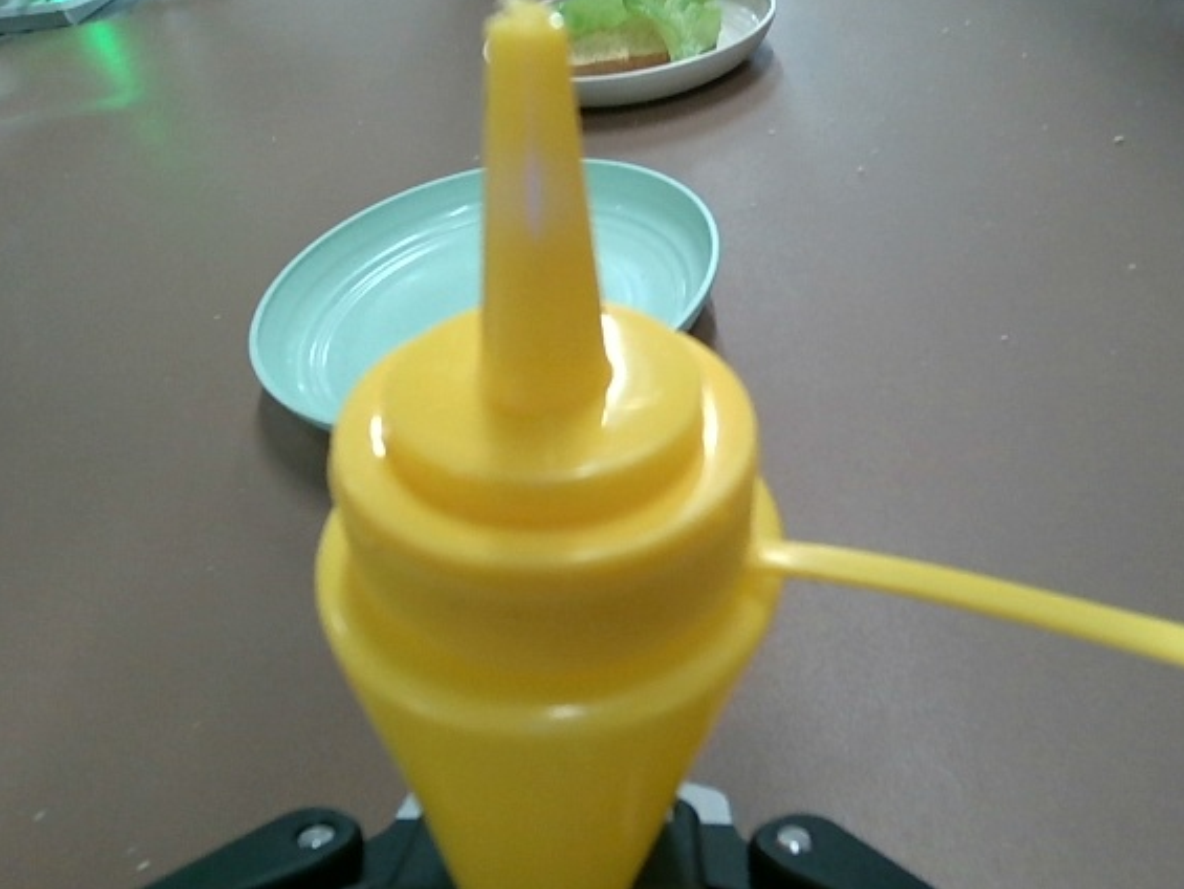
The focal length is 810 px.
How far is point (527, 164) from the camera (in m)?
0.06
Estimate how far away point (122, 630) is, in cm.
26.4
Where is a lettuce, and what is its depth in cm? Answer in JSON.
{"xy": [671, 5], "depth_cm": 52.1}
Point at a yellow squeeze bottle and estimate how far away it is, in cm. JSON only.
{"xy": [545, 606], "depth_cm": 6.5}
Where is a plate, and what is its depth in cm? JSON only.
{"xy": [392, 271], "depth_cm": 38.9}
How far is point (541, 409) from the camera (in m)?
0.07
